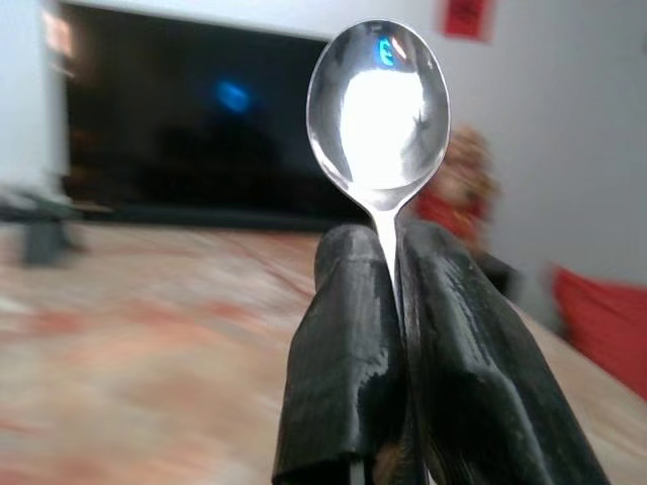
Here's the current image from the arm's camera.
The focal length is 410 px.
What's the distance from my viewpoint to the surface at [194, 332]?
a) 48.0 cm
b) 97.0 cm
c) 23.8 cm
a) 48.0 cm
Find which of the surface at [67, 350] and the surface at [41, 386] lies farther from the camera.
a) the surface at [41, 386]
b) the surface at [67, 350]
b) the surface at [67, 350]
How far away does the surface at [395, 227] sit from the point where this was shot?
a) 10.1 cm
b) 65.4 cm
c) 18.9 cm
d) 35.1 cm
a) 10.1 cm
